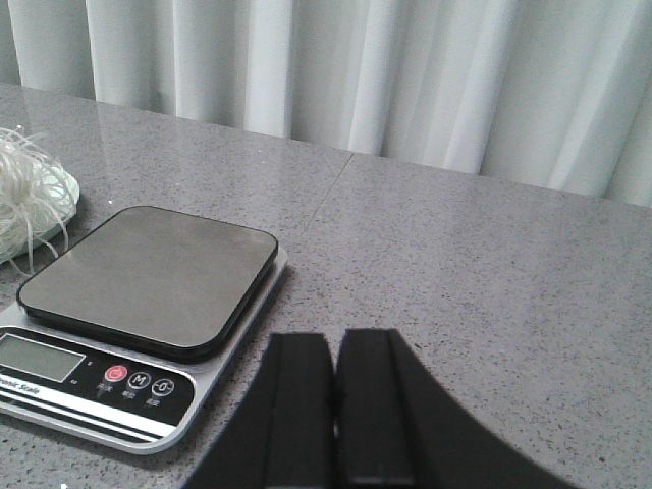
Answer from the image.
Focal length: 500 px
Prompt: Depth ordering question: the surface at <617, 193> in front of the scale @ <133, 382> relative to the camera?
Response: no

Prompt: What's the z-distance of the surface at <572, 416> from the camera?
Response: Roughly 32.4 cm.

Prompt: what is distance of the surface at <421, 442> to the camera
Response: That's 8.0 cm.

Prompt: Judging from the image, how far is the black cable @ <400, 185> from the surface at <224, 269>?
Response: I can't see the black cable here.

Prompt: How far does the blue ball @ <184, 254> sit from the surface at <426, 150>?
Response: There isn't a blue ball in this view.

